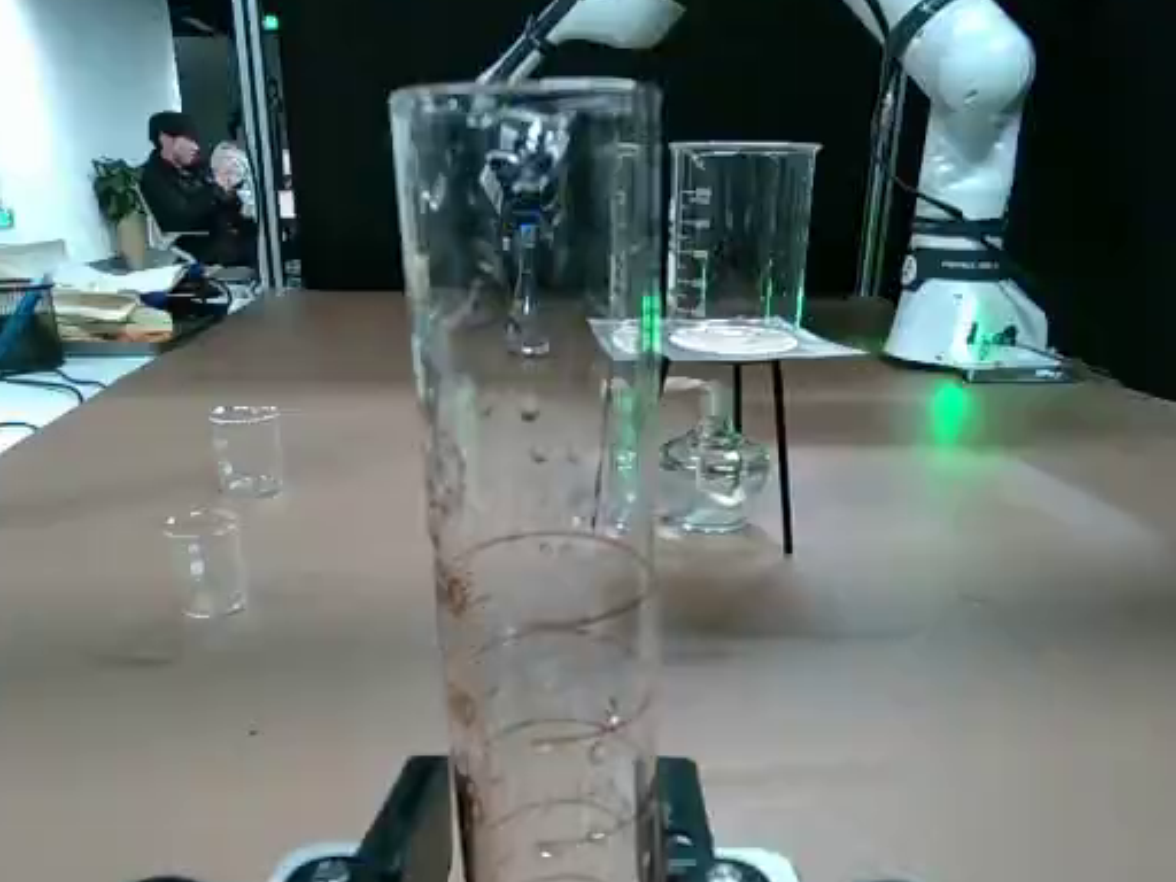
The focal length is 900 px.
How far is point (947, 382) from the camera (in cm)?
105.9
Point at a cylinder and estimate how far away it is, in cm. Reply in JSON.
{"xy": [527, 182], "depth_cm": 10.3}
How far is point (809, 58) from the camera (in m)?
1.568
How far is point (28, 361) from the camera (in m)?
1.048
